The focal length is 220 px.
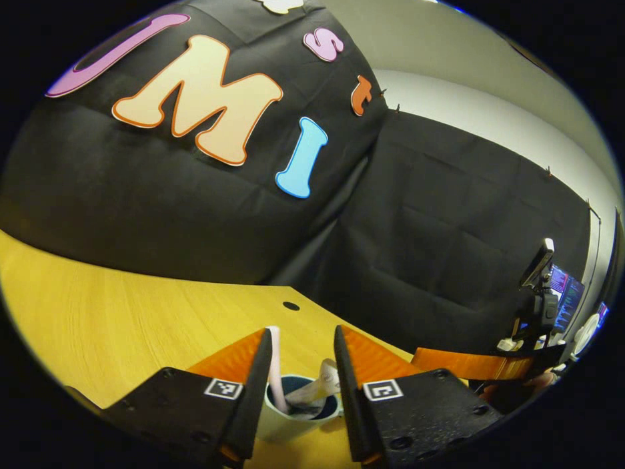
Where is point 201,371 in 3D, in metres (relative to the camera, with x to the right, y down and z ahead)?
(-0.054, 0.075, 0.072)

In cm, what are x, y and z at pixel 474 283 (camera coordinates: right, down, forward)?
(68.0, 22.4, 68.5)

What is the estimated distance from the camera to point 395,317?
2.657 ft

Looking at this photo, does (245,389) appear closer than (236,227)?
Yes

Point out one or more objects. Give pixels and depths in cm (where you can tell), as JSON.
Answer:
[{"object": "pale toothpaste tube", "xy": [323, 386]}, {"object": "pink toothbrush", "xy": [276, 365]}, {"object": "pale cup", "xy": [297, 425]}, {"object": "lit screen", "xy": [565, 301]}, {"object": "yellow wooden tabletop", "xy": [100, 327]}, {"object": "black cloth wall", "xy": [162, 212], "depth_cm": 36.6}]

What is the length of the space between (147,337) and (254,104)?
0.580 metres

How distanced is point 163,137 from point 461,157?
1079 millimetres

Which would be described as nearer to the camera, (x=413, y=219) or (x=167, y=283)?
(x=167, y=283)

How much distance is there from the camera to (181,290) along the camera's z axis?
411 mm

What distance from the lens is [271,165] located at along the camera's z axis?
545 mm

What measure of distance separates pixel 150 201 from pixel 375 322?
37.28 inches

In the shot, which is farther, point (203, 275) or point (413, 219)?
point (413, 219)

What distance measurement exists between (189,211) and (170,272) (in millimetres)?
179

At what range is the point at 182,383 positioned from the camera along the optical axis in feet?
0.173

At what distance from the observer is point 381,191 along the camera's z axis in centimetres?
89.2

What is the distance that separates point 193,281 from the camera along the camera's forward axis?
1.596ft

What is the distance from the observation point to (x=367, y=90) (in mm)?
745

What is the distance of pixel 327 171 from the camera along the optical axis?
73.9cm
